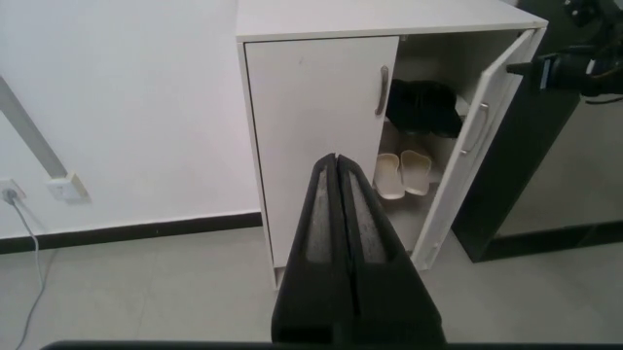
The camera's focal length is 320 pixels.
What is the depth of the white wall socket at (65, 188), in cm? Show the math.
Physical span ≈ 8.0 cm
Endpoints: (51, 193), (81, 184)
Span in pixels = √((81 − 51)² + (193 − 184)²) = 31 px
Depth = focal length × physical span ÷ span in pixels = 320 × 8.0 ÷ 31 = 82.6 cm
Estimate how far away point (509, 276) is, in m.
0.966
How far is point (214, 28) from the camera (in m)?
0.652
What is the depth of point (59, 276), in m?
0.939
